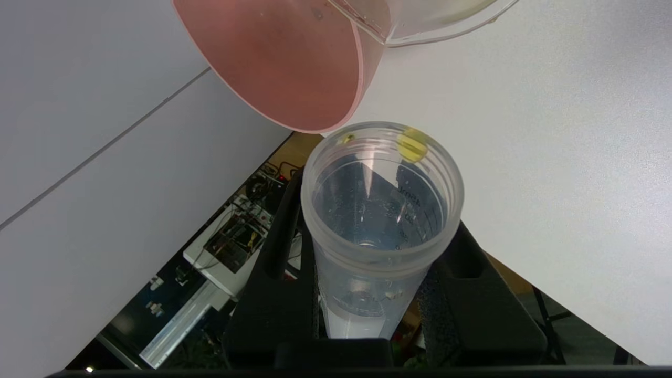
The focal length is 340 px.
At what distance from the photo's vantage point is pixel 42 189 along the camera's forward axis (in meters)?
0.30

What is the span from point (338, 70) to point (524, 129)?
0.14 meters

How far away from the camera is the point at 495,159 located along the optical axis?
26.1cm

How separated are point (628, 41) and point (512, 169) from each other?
0.11 meters

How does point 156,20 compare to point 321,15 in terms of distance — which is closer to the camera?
point 321,15

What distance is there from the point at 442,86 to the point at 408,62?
1.18 inches

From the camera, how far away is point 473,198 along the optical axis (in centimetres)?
31.2

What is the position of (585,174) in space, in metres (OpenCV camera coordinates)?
(0.169, -0.008, 0.225)

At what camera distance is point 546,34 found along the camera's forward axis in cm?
17.9

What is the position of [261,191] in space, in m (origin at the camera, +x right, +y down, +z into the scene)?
(-0.542, 0.037, 2.576)

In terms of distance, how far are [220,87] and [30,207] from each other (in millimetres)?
240

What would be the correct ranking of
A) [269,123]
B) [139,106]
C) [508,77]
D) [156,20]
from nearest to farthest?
[508,77] < [156,20] < [139,106] < [269,123]

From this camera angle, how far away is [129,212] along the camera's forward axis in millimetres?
434

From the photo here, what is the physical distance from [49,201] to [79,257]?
114 millimetres

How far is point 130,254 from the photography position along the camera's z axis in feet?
1.63

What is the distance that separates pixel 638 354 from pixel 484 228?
0.19 m

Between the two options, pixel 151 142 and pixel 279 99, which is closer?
pixel 279 99

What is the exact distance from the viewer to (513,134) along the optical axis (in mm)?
235

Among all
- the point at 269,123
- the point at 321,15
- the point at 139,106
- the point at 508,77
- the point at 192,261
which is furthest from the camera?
the point at 192,261

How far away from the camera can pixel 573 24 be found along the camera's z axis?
168mm

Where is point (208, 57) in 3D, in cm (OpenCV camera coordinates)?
(-9.0, -9.4, 24.5)

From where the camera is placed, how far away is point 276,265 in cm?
8.3

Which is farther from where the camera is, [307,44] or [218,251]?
[218,251]
